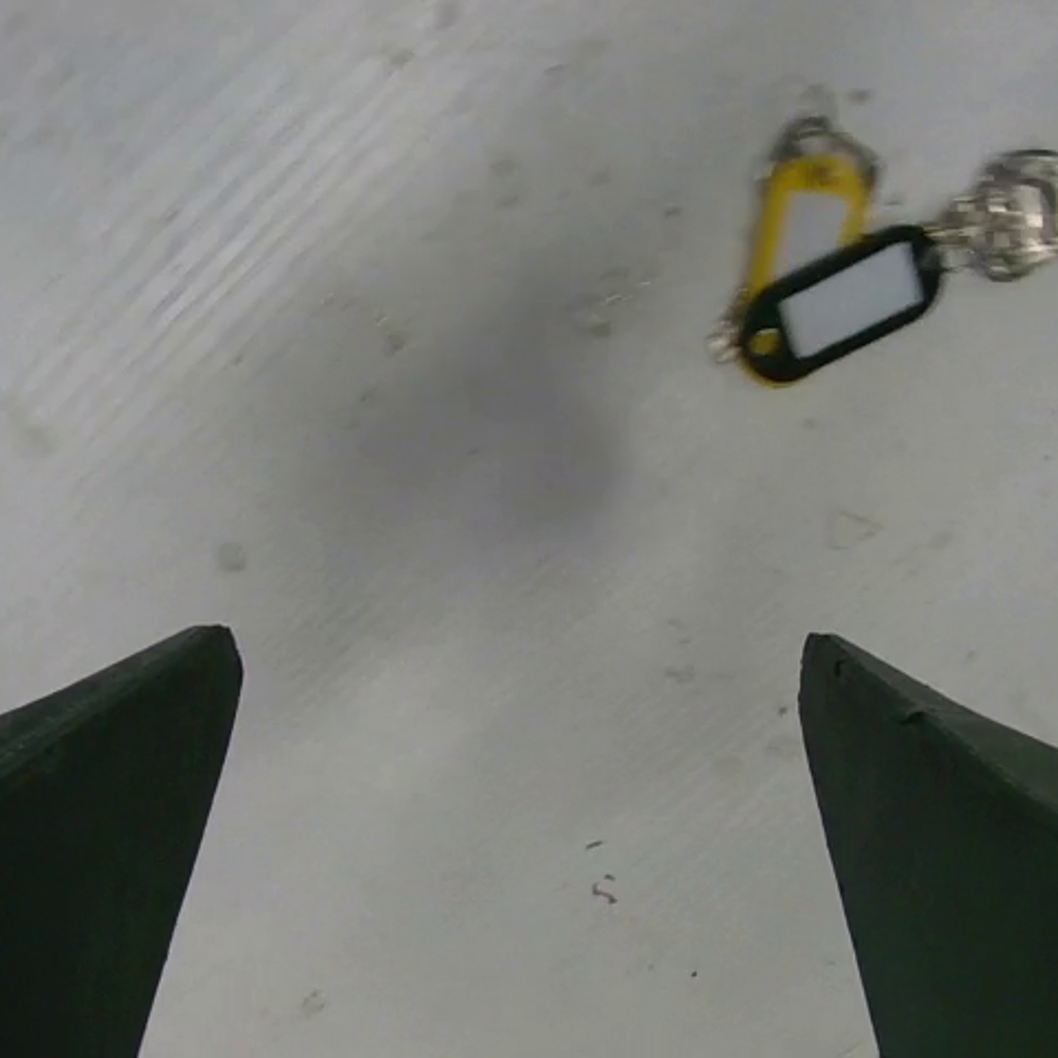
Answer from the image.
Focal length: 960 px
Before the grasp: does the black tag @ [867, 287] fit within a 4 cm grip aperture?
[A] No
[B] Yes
[B] Yes
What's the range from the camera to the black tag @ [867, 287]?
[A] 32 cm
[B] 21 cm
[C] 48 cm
[B] 21 cm
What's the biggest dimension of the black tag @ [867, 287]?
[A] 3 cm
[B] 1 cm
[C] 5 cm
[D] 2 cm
[C] 5 cm
